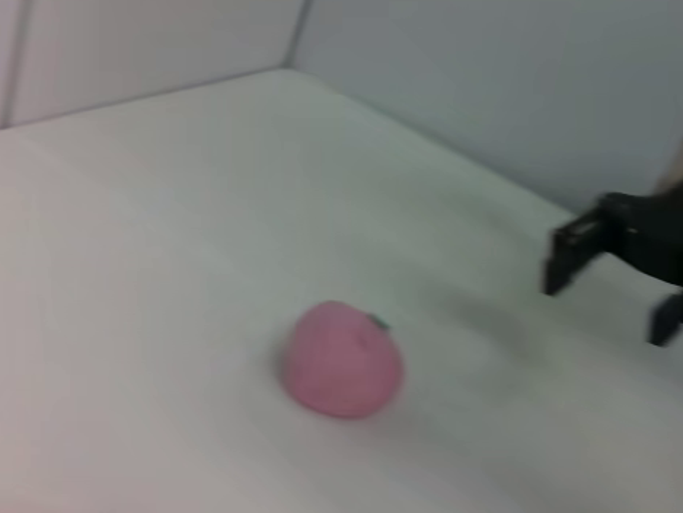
Depth reading at the surface at 3,376? Roughly is fine.
Answer:
40 cm
What distance separates the surface at 206,38 from the camera? Roughly is fine.
Answer:
73 cm
So how far away from us is the surface at 58,395 in this picture? Roughly is fine.
Answer:
40 cm
the depth at the surface at 450,372? Roughly is fine.
Answer:
52 cm
What is the direct line distance between the surface at 206,38 and the surface at 415,462? Roughly is fine.
Answer:
43 cm
